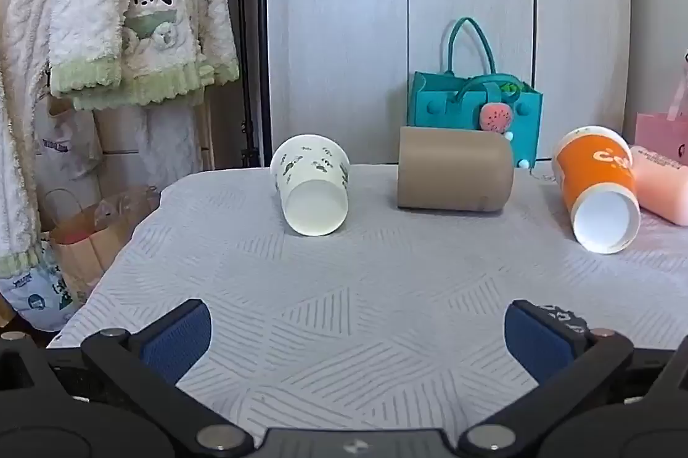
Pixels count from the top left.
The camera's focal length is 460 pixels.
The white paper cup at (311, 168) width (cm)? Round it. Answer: Approximately 6 cm
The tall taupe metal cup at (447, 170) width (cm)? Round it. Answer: Approximately 7 cm
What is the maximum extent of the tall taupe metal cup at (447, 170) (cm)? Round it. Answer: Approximately 11 cm
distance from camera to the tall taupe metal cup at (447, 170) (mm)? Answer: Approximately 403 mm
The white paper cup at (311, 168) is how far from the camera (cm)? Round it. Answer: Approximately 38 cm
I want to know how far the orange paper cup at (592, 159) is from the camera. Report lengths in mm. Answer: Approximately 378 mm
